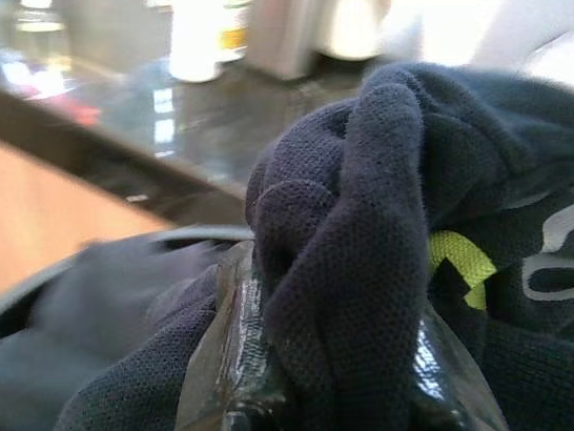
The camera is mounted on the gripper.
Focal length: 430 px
| closer: the spot at pixel (x=129, y=120) or the spot at pixel (x=349, y=125) | spot at pixel (x=349, y=125) |
| larger camera distance the spot at pixel (x=452, y=169) or the spot at pixel (x=183, y=160) | spot at pixel (x=183, y=160) |
| the spot at pixel (x=451, y=124) depth estimate (centimeters) | 8 |
| the spot at pixel (x=94, y=119) depth estimate (centimeters) | 47 |
| depth to the spot at pixel (x=524, y=97) (centimeters) | 9 |
| the spot at pixel (x=183, y=160) → the spot at pixel (x=524, y=97) length (centimeters) | 39 |
